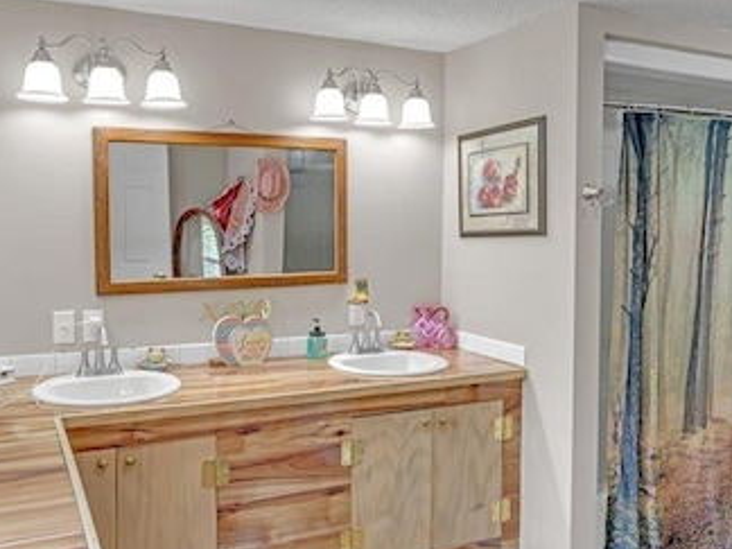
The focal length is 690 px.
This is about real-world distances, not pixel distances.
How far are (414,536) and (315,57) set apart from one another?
202 centimetres

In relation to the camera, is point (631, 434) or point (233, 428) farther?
point (631, 434)

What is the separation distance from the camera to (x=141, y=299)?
276 cm

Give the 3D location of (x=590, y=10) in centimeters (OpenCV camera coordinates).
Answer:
(82, -97, 253)

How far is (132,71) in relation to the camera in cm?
267

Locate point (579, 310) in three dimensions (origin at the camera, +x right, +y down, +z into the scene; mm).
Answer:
(787, 129, 2601)

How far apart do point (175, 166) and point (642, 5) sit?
6.22ft

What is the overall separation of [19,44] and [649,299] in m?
2.62

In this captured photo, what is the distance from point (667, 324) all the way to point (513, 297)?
2.02ft

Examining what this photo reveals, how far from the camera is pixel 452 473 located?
2745 mm

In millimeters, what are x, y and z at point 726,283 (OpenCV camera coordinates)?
(1515, 33, 2977)

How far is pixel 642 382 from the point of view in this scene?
2.81 meters

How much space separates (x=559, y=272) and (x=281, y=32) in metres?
1.53

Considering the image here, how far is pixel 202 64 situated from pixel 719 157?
2.18m

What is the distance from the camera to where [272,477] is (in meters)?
2.43

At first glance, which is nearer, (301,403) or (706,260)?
(301,403)

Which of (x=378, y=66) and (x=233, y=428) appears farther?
(x=378, y=66)

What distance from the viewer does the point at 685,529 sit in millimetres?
2928

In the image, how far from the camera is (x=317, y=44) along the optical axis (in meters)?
3.00

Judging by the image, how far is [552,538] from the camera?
2.75m

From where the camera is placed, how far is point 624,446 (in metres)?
2.80
